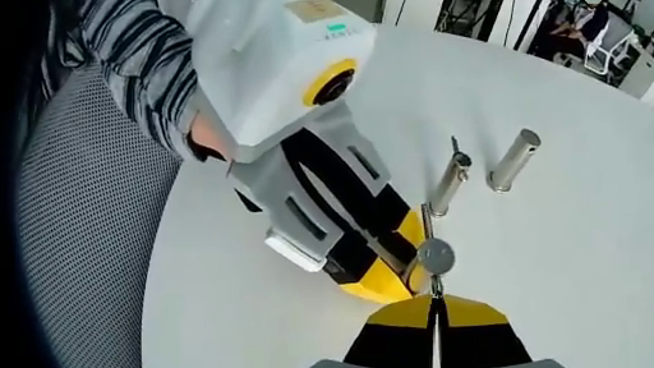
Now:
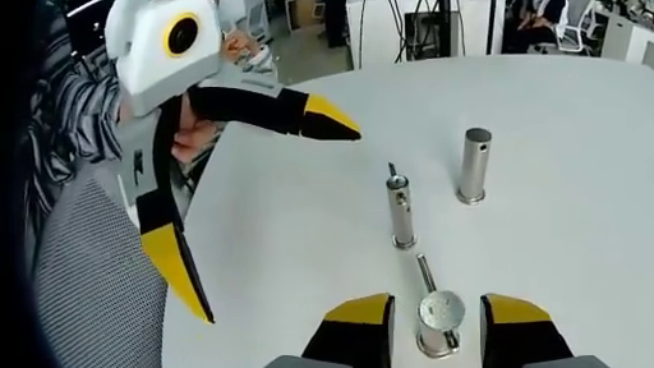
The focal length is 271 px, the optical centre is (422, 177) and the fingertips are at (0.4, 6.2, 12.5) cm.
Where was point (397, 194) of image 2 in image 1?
[461, 170]
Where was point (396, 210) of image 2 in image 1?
[450, 182]
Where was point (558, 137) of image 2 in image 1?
[577, 155]
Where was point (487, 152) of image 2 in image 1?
[531, 154]
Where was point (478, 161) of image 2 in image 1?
[521, 159]
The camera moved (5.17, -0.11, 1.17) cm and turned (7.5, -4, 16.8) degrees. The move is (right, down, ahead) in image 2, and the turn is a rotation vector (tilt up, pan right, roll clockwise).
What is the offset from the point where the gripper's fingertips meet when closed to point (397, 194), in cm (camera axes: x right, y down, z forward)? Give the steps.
In image 1: (461, 170)
Lens distortion: small
Corrected for the turn = (461, 170) rotated by (-7.5, 4, -16.8) degrees = (482, 191)
Disparity in x = 482 - 397 = 85 px
Pixels from centre = 482 - 422 = 60 px
Depth = (focal length × move right - pixels from centre × move ahead) / disparity = (271 × 5.17 - 60 × 1.17) / 85 = (1401.07 - 70.2) / 85 = 1330.87 / 85 = 15.7 cm
Right of the camera = (x - centre x) × depth / focal length = (397 - 422) × 15.7 / 271 = -1.4 cm
Down from the camera = (y - centre y) × depth / focal length = (194 - 177) × 15.7 / 271 = 1.0 cm
From the fingertips = (right, down, depth) - fingertips = (-1.4, 1.0, 15.7) - (0.4, 6.2, 12.5) = (-1.8, -5.2, 3.2) cm
Between the fingers? no
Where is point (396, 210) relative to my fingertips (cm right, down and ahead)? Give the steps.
In image 1: (450, 182)
Lens distortion: small
Corrected for the turn = (450, 182) rotated by (-7.5, 4, -16.8) degrees = (475, 206)
Disparity in x = 475 - 396 = 79 px
Pixels from centre = 475 - 422 = 53 px
Depth = (focal length × move right - pixels from centre × move ahead) / disparity = (271 × 5.17 - 53 × 1.17) / 79 = (1401.07 - 62.01) / 79 = 1339.06 / 79 = 17.0 cm
Right of the camera = (x - centre x) × depth / focal length = (396 - 422) × 17.0 / 271 = -1.6 cm
Down from the camera = (y - centre y) × depth / focal length = (210 - 177) × 17.0 / 271 = 2.1 cm
From the fingertips = (right, down, depth) - fingertips = (-1.6, 2.1, 17.0) - (0.4, 6.2, 12.5) = (-2.0, -4.1, 4.5) cm
Between the fingers? no
